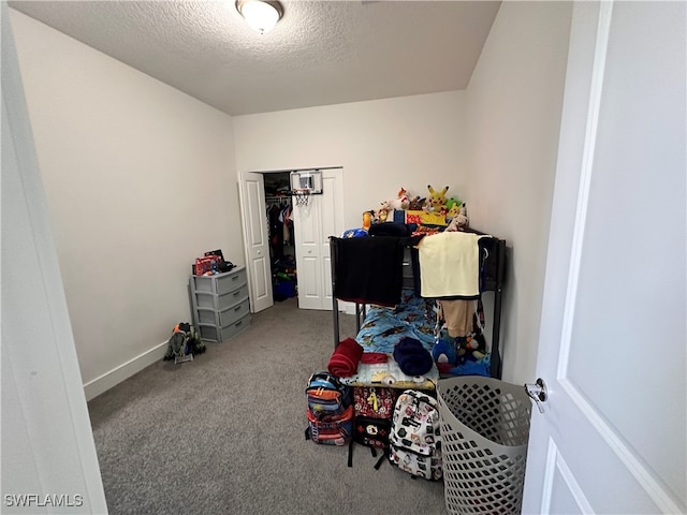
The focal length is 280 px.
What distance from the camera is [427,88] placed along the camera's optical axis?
300 centimetres

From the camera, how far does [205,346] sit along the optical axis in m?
2.90

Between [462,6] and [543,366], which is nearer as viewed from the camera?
[543,366]

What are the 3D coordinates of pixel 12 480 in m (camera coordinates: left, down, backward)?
(0.46, 0.31, -0.39)

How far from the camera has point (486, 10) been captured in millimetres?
1808

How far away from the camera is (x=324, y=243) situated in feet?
12.4

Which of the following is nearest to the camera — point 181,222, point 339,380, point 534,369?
point 534,369

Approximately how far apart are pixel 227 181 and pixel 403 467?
3.51 m

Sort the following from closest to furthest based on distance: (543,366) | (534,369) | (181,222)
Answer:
(543,366), (534,369), (181,222)

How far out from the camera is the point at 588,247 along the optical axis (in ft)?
2.00

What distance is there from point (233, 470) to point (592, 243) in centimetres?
188

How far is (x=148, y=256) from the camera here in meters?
2.61

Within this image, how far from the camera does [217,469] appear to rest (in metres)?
1.51

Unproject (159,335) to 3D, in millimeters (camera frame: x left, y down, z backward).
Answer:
(1822, 770, -2727)

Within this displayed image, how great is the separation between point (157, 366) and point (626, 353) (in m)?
3.18

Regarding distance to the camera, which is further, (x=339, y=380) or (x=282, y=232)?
(x=282, y=232)

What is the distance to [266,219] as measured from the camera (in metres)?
4.13

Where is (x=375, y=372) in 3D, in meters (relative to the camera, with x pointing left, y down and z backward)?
(-0.19, 0.70, -1.67)

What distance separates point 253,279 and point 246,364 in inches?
60.3

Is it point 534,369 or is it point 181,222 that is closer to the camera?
point 534,369

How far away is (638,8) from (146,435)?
2693mm

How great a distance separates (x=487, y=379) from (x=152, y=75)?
11.8 feet

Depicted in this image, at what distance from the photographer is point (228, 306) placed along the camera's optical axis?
3068 mm
